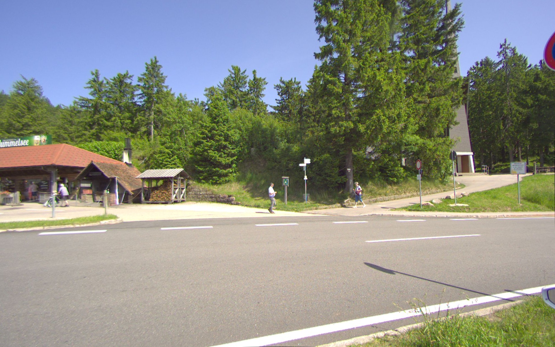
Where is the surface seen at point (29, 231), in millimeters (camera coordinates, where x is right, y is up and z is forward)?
(-6506, -1403, 7396)

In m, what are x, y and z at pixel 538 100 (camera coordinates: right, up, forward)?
(43.30, 12.07, 47.55)

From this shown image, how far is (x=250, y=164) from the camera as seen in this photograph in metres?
27.2

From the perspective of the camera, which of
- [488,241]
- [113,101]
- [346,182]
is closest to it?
[488,241]

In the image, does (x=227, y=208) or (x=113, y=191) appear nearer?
(x=227, y=208)

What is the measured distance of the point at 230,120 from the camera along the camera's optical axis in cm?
2902

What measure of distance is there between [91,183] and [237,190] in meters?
13.8

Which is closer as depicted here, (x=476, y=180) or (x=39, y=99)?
(x=476, y=180)

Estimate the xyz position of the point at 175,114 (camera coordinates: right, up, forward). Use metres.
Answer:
(-10.66, 6.00, 29.21)

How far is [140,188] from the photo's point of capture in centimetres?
2434

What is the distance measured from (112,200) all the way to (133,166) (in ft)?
20.8

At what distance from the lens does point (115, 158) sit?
32.7 meters

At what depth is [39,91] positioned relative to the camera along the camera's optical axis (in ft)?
185

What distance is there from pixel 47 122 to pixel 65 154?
42.0 metres

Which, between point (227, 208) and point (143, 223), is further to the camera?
point (227, 208)

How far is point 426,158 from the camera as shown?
24.8 metres

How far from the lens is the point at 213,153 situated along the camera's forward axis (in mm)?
25582

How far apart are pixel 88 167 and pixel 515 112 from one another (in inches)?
2540

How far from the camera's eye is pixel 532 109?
47677 millimetres

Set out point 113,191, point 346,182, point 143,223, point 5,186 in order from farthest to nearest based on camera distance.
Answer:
point 5,186, point 113,191, point 346,182, point 143,223

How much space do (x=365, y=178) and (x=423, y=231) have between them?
15.1 metres

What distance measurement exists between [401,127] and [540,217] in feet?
27.7

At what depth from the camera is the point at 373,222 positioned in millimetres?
10190
